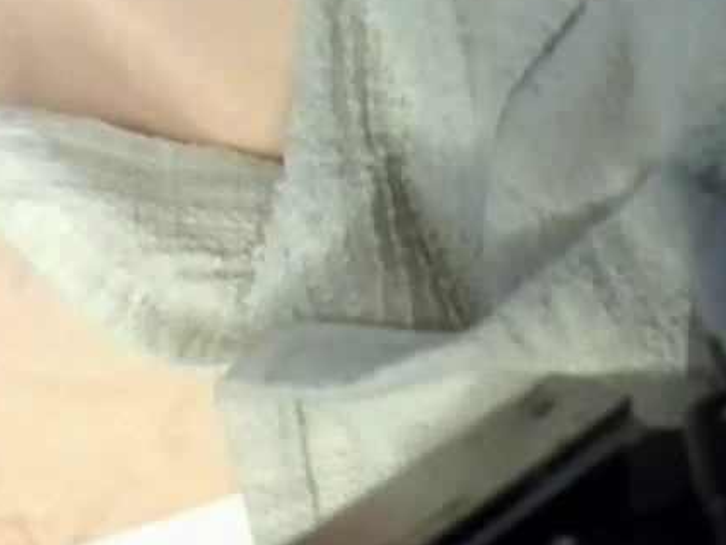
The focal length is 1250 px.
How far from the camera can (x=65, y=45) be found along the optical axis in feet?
0.808

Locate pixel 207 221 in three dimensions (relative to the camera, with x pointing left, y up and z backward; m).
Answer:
(0.028, 0.010, -0.241)

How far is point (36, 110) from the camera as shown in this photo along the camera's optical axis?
0.817 ft

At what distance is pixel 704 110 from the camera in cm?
14.0

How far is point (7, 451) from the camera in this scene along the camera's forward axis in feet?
1.009

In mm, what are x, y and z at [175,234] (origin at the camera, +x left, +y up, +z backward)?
(34, 7, -243)

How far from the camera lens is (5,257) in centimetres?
28.3

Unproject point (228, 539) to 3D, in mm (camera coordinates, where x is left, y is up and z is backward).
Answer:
(31, -63, -309)

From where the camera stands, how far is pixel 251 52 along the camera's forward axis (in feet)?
0.756

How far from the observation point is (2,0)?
0.254m

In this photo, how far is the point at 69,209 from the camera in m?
0.245

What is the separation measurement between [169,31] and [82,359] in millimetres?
87

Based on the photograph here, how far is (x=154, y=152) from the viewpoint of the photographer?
24.2 centimetres
